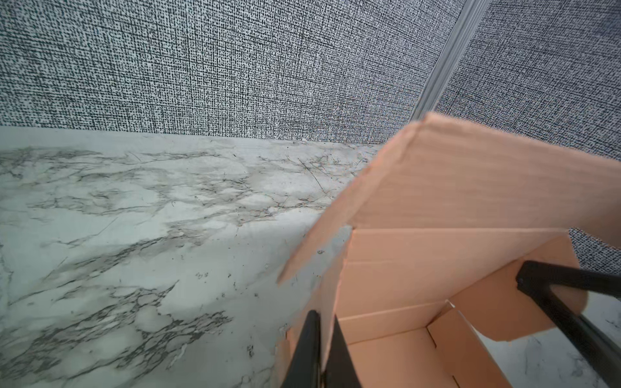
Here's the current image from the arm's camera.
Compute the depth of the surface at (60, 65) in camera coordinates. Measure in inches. 12
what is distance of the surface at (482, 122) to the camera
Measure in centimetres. 54
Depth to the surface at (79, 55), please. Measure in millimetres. 300
